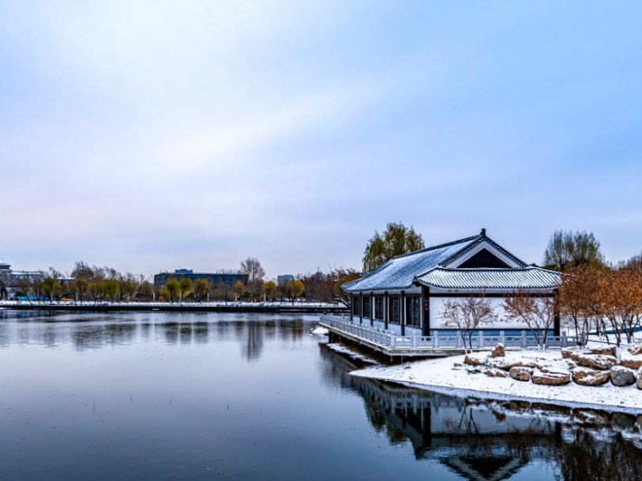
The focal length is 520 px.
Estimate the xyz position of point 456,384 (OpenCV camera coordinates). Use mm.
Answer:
(5756, 6134, 22181)

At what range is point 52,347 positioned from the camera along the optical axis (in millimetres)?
37070

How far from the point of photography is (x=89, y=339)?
143ft

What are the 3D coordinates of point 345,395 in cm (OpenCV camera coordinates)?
(103, 645, 2158)

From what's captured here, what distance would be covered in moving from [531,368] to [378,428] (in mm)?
8593

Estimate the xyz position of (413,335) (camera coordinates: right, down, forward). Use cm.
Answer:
(473, 486, 2668)

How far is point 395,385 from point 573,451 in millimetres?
9577

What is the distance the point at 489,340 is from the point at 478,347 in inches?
50.4

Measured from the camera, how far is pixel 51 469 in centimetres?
1262

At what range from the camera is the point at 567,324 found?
46768mm

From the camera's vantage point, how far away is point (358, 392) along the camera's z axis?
22.2 meters

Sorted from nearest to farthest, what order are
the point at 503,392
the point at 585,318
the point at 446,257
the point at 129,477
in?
the point at 129,477
the point at 503,392
the point at 585,318
the point at 446,257

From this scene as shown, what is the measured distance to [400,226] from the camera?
69.2 meters

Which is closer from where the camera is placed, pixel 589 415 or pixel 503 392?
pixel 589 415

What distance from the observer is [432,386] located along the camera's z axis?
888 inches

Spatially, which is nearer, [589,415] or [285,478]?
[285,478]

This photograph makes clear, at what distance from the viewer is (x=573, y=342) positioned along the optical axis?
26776 mm

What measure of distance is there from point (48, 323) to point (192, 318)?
756 inches

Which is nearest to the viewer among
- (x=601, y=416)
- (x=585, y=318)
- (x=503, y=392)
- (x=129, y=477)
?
(x=129, y=477)

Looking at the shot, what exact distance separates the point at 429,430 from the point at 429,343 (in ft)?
32.7

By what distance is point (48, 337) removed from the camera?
1754 inches

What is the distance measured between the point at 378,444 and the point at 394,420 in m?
2.83

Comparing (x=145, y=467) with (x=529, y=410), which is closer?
(x=145, y=467)
